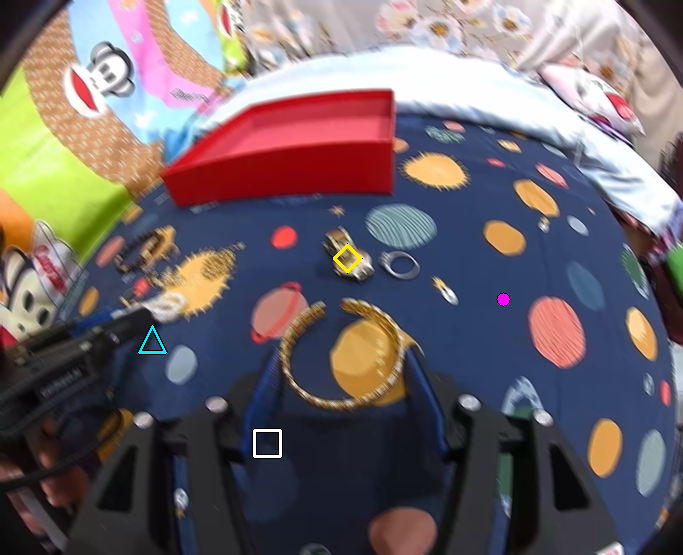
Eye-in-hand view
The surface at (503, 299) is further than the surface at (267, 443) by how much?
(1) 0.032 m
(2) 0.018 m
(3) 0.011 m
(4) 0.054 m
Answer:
(1)
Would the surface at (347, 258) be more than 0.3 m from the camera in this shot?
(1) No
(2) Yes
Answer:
(1)
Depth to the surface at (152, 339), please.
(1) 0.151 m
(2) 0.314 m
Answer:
(1)
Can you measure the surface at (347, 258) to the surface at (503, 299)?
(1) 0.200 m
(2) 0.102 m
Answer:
(2)
